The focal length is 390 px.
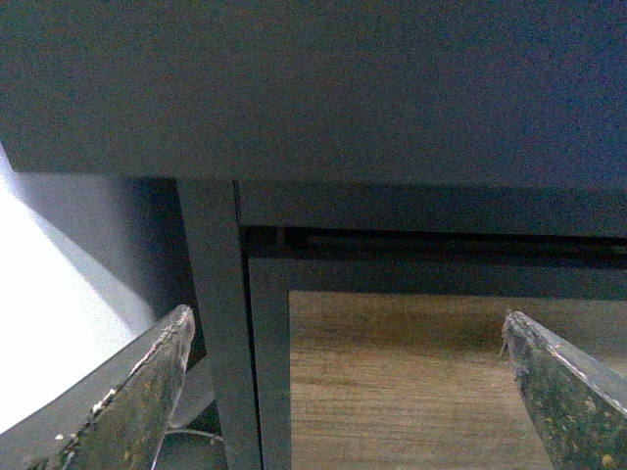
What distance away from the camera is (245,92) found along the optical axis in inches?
6.08

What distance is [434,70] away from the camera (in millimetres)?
149

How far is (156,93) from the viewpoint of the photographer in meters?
0.156

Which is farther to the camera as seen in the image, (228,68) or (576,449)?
(228,68)

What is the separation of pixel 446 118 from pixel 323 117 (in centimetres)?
5.0

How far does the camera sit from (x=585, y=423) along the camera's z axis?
0.074 meters

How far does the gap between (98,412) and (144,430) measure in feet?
0.055

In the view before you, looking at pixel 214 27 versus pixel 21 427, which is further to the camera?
pixel 214 27

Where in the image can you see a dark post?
[220, 323]

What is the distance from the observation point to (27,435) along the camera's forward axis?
0.197ft

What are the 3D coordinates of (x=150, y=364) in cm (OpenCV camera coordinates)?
(-3.3, 2.6, 8.0)

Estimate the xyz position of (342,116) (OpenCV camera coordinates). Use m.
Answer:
(0.012, -0.050, 0.159)

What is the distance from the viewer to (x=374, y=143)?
16.4 cm

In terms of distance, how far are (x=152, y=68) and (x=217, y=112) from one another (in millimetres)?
29

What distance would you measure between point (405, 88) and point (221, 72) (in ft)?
0.235

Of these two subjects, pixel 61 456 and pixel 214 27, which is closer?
pixel 61 456

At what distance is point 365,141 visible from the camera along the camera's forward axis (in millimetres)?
164

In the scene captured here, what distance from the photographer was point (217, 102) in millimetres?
157
